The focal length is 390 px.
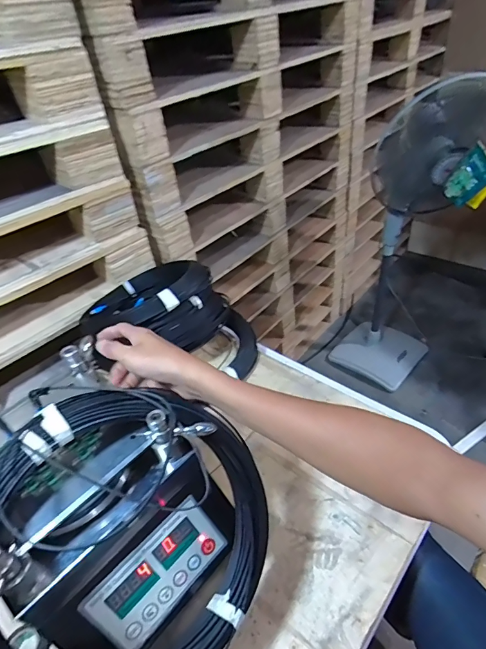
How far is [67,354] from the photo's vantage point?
51.7 centimetres

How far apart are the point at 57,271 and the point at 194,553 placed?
69.5cm

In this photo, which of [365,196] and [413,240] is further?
[413,240]

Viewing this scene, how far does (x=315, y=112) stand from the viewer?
146.0 centimetres

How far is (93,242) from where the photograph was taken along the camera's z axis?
966mm

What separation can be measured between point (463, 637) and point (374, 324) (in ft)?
5.329

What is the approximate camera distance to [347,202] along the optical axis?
1.763 m

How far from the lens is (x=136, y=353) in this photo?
0.452 metres

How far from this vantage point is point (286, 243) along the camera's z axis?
5.008ft

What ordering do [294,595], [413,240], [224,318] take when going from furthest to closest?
[413,240] → [224,318] → [294,595]

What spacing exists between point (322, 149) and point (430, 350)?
41.31 inches

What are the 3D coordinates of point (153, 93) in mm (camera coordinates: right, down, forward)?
(-189, -494, 932)

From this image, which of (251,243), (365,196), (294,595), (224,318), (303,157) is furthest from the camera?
(365,196)

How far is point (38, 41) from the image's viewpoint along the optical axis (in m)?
0.772

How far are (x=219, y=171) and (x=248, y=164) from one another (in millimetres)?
101

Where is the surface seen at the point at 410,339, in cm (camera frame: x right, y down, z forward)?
(83.2, 7.9, 189.7)

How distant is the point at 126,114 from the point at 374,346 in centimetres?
141.4

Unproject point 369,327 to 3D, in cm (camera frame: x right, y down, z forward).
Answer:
(63.8, 2.0, 195.0)

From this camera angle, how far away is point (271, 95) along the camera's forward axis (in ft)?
3.860

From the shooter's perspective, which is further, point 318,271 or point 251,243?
point 318,271

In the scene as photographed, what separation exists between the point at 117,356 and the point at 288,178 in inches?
50.22

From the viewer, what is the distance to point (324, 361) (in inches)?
76.40

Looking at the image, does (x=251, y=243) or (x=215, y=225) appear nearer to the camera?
(x=215, y=225)
